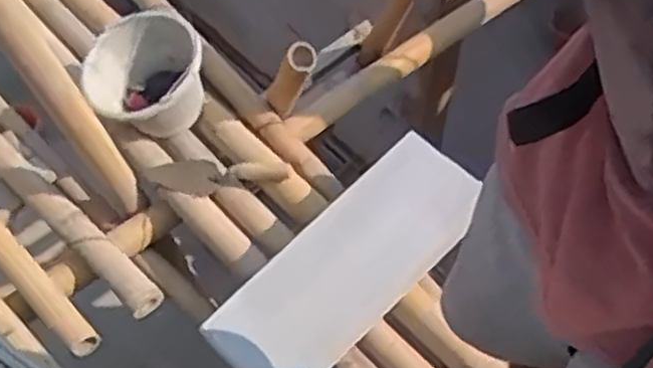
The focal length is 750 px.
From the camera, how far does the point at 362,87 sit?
5.609ft

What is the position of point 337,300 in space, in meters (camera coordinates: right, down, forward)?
(0.018, 0.201, 1.276)

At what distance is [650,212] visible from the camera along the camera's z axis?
0.453 m

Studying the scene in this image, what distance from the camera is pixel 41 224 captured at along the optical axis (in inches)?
59.05

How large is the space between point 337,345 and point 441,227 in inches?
11.11

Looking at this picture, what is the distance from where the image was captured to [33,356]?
1.350 metres

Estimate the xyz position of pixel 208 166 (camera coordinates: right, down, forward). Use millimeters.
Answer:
(-236, -32, 1519)

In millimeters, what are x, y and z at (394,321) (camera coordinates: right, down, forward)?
(124, 253, 1352)

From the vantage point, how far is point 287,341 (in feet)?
4.040

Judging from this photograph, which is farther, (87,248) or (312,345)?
(87,248)

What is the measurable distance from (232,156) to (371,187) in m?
0.382

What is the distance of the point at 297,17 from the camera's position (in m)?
2.650

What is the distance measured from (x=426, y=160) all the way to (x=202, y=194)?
0.450 meters

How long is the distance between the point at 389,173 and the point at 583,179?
33.58 inches

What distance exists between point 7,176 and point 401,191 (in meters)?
0.781

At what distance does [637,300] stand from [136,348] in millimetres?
2491

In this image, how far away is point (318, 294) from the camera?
1.281m

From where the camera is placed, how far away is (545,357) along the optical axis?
83.0 cm

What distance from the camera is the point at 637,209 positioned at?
467 millimetres

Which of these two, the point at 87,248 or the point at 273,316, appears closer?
the point at 273,316
